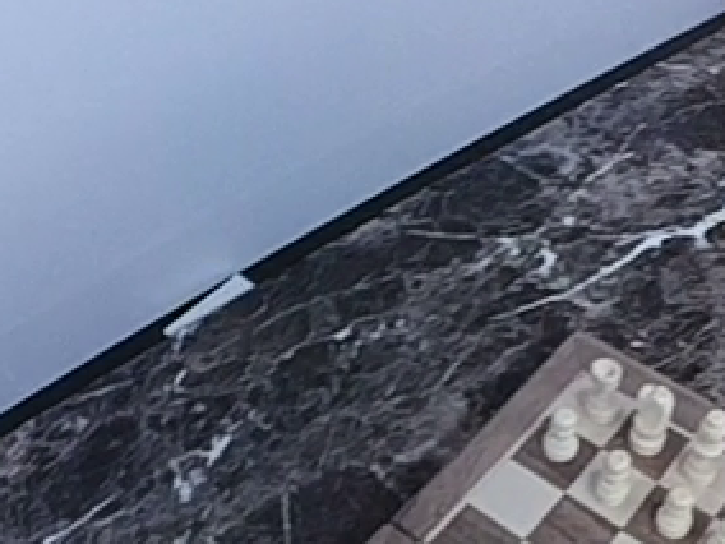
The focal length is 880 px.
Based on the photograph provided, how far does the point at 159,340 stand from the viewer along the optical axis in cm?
52.5

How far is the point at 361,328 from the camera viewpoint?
489 millimetres

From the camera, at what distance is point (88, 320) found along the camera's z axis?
503 mm

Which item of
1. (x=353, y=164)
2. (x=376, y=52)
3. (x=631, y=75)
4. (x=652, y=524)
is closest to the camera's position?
(x=652, y=524)

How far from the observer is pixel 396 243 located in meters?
0.536

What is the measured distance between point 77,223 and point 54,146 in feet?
0.163

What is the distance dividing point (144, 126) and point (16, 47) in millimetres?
88

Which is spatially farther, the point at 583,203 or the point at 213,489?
the point at 583,203

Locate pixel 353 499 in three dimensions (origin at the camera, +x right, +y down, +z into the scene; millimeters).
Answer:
(-4, 109, 411)

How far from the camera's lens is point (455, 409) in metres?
0.441

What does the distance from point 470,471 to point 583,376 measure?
76 mm

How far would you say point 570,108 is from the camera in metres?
0.647

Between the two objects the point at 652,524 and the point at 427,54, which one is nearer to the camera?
the point at 652,524

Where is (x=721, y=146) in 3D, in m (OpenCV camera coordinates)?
(0.248, -0.089, 0.572)

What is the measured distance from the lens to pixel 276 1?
0.472 meters

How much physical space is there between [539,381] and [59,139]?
0.272 meters

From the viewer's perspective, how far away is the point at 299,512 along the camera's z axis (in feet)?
1.340

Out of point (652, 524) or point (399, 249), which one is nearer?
point (652, 524)

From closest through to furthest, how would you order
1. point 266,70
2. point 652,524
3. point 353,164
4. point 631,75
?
point 652,524 < point 266,70 < point 353,164 < point 631,75

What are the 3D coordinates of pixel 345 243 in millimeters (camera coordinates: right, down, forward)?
(-10, -17, 540)

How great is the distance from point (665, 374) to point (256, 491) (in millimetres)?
220

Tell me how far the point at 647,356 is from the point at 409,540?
174 mm

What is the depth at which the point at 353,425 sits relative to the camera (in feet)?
1.451
